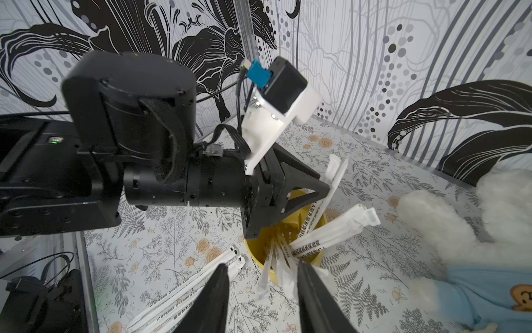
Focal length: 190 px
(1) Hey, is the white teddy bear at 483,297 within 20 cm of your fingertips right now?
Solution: No
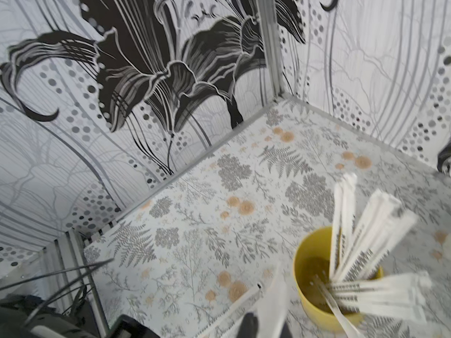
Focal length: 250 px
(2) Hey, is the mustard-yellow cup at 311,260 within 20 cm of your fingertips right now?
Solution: No
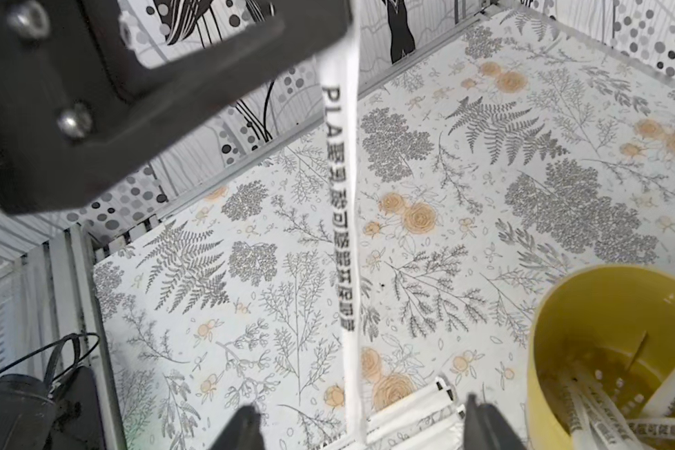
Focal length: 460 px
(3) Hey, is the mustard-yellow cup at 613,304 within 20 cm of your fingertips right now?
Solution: No
